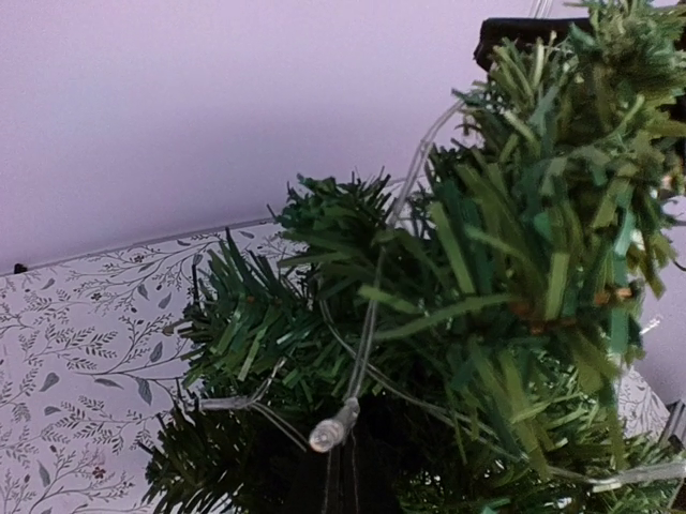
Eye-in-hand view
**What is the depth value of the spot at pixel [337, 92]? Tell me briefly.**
Depth: 55.3 centimeters.

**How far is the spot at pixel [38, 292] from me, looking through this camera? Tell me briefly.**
The depth is 40.9 centimeters.

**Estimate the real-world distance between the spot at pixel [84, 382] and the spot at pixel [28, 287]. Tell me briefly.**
~20.2 centimeters

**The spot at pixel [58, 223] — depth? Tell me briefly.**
I'd say 44.4 centimeters.

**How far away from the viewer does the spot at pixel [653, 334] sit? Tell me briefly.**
Approximately 54.5 centimeters.

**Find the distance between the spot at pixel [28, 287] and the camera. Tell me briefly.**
40.9 centimeters, roughly.

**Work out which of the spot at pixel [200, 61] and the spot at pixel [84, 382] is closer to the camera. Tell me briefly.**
The nearer one is the spot at pixel [84, 382].

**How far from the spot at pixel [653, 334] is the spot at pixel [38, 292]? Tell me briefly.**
approx 110.0 centimeters

